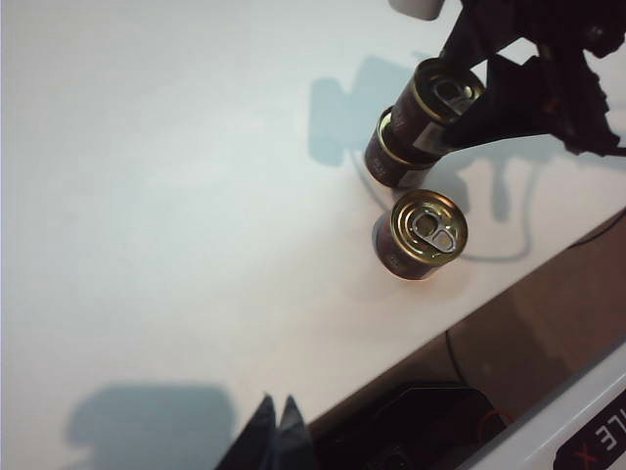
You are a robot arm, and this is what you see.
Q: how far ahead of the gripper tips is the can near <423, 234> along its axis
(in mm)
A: Approx. 191 millimetres.
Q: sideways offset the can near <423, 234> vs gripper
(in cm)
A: Right 7 centimetres.
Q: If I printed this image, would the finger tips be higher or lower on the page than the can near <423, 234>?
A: Lower.
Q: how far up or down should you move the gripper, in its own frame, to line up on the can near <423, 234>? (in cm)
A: Down 6 centimetres.
